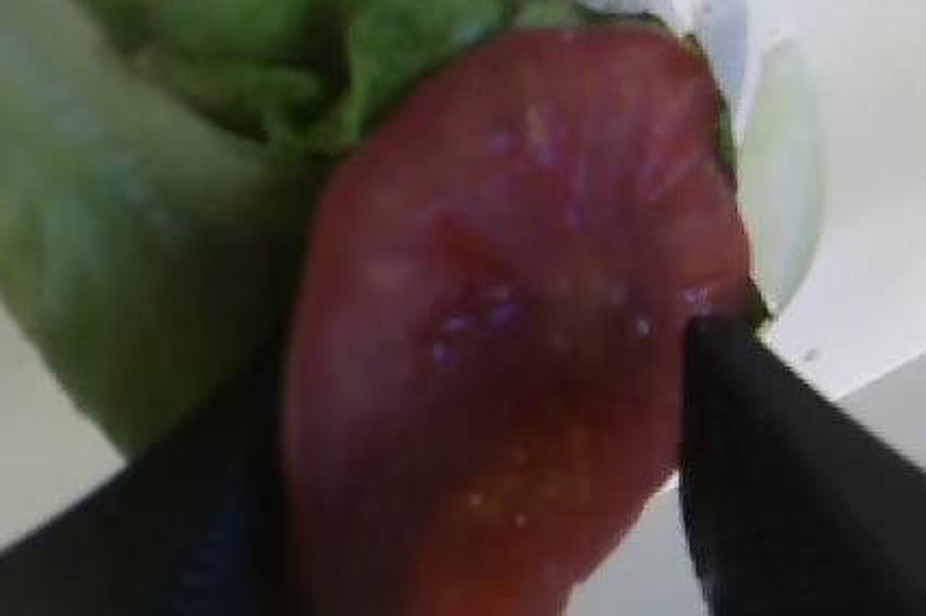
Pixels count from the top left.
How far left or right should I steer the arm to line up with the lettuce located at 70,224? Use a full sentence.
The left/right gap between the gripper fingers and the lettuce located at 70,224 measures 42 millimetres to the left.

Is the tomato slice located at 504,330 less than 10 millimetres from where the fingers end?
no

